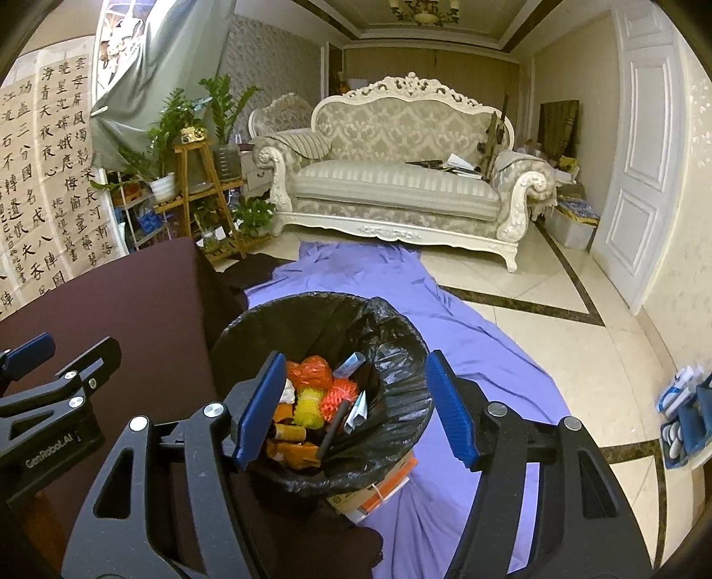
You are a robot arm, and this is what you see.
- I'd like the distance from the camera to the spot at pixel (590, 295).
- Approximately 129.6 centimetres.
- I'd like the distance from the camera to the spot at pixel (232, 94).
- Approximately 222.4 centimetres.
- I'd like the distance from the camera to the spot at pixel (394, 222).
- Approximately 155.7 centimetres.
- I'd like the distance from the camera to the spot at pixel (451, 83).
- Approximately 368.0 centimetres.
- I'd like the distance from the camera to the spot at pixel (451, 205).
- Approximately 137.3 centimetres.
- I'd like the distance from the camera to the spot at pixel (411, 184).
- Approximately 140.3 centimetres.
